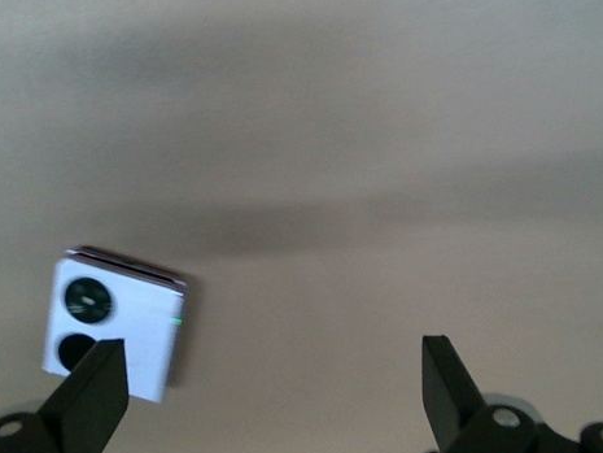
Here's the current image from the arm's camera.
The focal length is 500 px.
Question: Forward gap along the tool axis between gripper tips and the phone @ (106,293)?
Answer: 12.7 cm

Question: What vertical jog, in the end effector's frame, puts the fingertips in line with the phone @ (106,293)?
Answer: down: 3.2 cm

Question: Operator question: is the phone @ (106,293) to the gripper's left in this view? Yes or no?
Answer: yes

